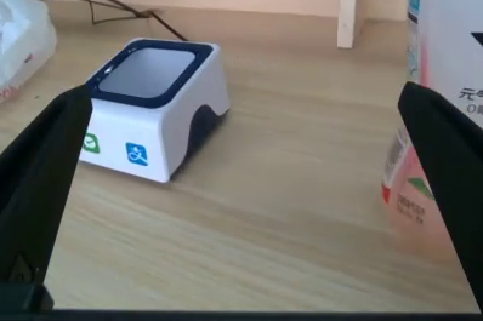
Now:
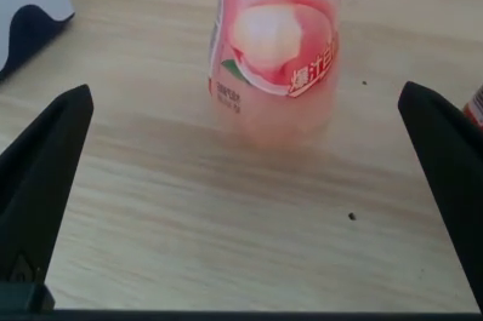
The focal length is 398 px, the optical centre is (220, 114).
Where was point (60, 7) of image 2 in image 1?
[221, 104]
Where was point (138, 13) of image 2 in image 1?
[283, 107]
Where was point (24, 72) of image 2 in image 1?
[195, 161]
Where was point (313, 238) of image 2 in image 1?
out of view
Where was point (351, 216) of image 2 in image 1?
out of view
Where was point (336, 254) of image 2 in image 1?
out of view
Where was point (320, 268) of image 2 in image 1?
out of view
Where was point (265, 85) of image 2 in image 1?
hidden
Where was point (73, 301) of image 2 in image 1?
out of view
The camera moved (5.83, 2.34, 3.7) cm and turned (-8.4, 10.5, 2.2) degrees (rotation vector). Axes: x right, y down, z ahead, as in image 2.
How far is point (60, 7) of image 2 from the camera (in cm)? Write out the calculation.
Match in image 1: (221, 104)
Lens distortion: small
With the camera's turn undone = (221, 104) rotated by (8.4, -10.5, -2.2) degrees = (145, 46)
Disparity in x = 145 − 60 = 85 px
Pixels from centre = 145 − 220 = -75 px
Depth = (focal length × move right − pixels from centre × move ahead) / disparity = (398 × 5.83 − (-75) × 3.7) / 85 = (2320.34 − (-277.5)) / 85 = 2597.84 / 85 = 30.6 cm
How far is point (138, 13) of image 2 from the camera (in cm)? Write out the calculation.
Match in image 1: (283, 107)
Lens distortion: small
With the camera's turn undone = (283, 107) rotated by (8.4, -10.5, -2.2) degrees = (208, 47)
Disparity in x = 208 − 138 = 70 px
Pixels from centre = 208 − 220 = -12 px
Depth = (focal length × move right − pixels from centre × move ahead) / disparity = (398 × 5.83 − (-12) × 3.7) / 70 = (2320.34 − (-44.4)) / 70 = 2364.74 / 70 = 33.8 cm
